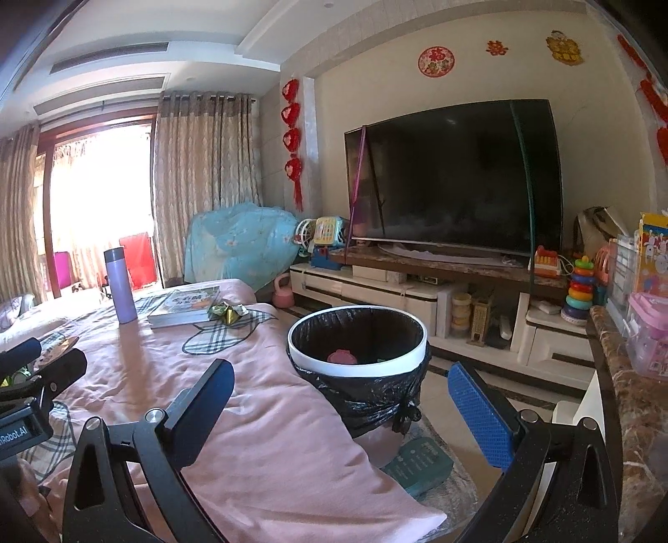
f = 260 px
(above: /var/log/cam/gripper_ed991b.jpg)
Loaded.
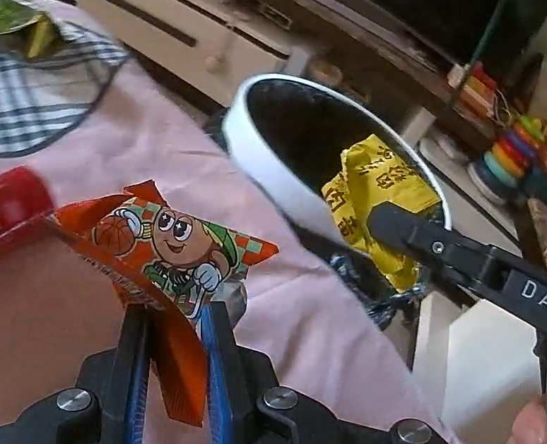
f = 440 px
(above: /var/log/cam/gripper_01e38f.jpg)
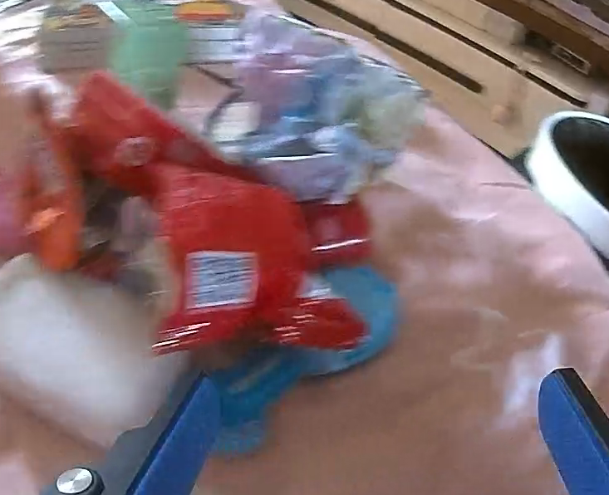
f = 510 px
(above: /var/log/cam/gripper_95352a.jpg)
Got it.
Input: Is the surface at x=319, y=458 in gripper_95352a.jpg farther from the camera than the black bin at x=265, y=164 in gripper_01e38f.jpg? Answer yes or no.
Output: No.
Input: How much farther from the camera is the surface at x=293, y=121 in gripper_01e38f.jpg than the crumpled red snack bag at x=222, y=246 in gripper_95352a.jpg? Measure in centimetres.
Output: 23.6
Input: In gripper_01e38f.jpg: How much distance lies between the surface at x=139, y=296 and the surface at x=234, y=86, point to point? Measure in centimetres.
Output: 104.7
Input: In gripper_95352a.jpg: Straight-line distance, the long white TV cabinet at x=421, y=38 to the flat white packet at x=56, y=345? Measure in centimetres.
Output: 118.7
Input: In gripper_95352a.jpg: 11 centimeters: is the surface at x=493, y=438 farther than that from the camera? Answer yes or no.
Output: Yes.
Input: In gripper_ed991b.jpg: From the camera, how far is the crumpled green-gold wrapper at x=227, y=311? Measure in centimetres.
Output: 44.0
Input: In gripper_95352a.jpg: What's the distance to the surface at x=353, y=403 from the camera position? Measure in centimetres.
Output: 18.6
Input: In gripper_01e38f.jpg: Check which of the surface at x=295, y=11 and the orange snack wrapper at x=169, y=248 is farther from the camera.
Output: surface at x=295, y=11
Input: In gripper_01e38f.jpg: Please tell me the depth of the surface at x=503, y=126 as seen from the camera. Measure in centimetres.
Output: 101.1
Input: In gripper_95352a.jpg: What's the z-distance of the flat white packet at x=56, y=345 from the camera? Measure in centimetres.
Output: 15.3
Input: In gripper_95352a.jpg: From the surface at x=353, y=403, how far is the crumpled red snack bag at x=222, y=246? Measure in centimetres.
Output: 8.1
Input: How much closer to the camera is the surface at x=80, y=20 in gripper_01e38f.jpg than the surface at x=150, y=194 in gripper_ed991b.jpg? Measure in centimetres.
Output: 146.5
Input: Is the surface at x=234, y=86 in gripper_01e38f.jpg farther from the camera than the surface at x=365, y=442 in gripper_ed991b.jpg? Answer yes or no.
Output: Yes.
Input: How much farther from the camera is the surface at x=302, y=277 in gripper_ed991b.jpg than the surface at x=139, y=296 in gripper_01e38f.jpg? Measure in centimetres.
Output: 158.2
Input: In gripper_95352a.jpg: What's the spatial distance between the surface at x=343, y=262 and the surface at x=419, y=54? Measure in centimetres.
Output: 109.4
